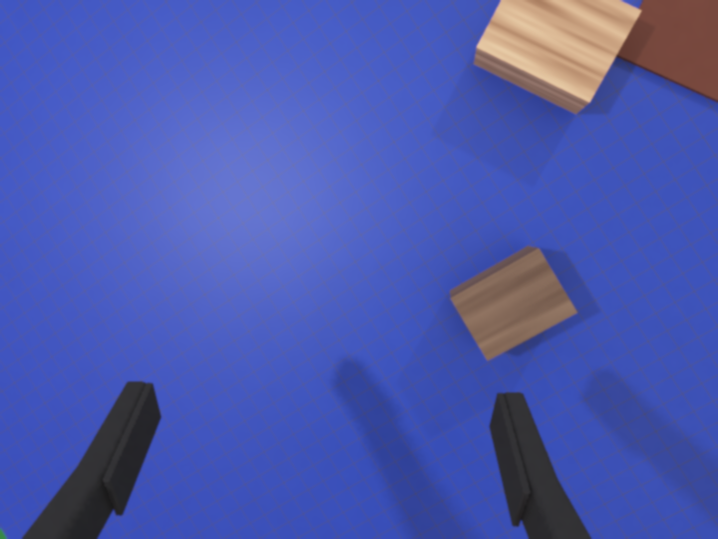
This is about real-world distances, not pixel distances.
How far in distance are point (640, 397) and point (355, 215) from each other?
13.6 centimetres

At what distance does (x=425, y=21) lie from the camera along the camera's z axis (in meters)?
0.222

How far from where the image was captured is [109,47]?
0.244m

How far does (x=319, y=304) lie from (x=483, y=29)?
0.426ft

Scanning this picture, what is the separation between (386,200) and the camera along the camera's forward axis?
0.754 ft

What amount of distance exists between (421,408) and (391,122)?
12.0cm

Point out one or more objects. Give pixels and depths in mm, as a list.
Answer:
- block (512, 301): 199 mm

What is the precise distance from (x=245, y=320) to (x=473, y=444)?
0.111 metres

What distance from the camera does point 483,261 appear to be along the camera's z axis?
0.226m

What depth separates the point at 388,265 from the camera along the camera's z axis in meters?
0.232

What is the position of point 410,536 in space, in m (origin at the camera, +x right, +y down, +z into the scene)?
(0.022, 0.116, 0.239)

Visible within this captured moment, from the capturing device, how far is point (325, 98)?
23.1 centimetres

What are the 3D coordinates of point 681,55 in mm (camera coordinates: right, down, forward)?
(121, -80, 206)

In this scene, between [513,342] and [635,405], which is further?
[635,405]

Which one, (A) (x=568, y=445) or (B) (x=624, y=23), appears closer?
(B) (x=624, y=23)

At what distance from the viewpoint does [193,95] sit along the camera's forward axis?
239 millimetres

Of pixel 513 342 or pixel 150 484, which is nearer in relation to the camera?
pixel 513 342

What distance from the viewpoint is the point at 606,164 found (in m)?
0.215
